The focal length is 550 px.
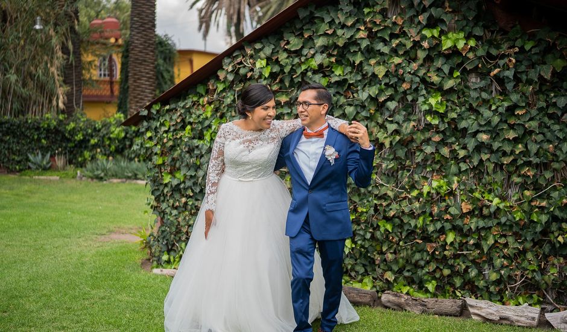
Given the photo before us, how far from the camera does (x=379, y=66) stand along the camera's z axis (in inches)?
207

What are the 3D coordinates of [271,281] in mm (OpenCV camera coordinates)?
(-98, 912, 4359)

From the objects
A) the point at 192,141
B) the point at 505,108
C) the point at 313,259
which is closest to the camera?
the point at 313,259

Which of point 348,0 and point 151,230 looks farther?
point 151,230

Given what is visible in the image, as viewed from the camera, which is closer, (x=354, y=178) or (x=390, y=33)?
(x=354, y=178)

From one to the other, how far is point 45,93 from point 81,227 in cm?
960

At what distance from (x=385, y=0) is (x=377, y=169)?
1618 mm

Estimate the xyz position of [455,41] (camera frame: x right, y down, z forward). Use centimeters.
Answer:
(155, -112, 499)

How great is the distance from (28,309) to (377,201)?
11.2 feet

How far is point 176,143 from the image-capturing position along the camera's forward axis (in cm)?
629

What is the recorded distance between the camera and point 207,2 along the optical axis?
24.3 m

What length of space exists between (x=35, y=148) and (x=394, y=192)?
13538 millimetres

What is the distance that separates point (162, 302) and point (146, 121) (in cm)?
224

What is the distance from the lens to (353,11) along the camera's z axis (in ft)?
17.5

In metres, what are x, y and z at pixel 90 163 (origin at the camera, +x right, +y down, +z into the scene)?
(-5.30, -0.06, 15.12)

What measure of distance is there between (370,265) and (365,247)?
0.19 metres

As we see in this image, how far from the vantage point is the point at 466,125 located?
500cm

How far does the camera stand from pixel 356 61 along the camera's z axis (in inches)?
209

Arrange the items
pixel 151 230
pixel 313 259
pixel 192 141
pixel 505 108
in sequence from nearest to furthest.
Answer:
pixel 313 259 → pixel 505 108 → pixel 192 141 → pixel 151 230

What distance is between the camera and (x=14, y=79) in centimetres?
1605

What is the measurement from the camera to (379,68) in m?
5.26

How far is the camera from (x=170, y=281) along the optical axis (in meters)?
5.92

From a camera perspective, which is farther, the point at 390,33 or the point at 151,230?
the point at 151,230
